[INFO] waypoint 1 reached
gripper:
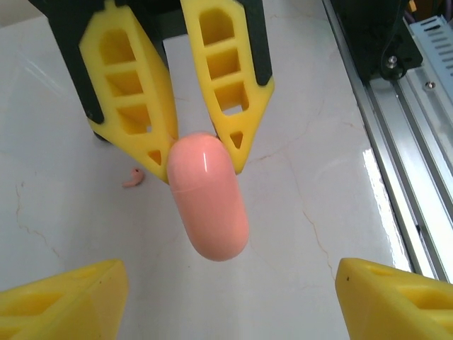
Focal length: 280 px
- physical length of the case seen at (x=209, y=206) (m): 0.046
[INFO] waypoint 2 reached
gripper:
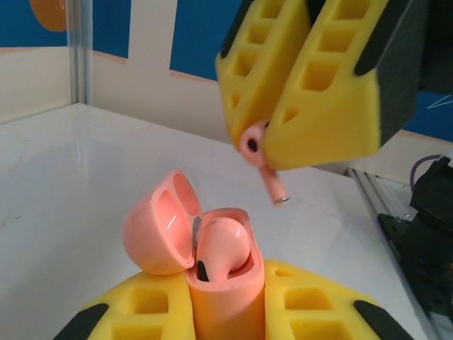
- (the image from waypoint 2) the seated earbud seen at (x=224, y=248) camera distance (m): 0.071
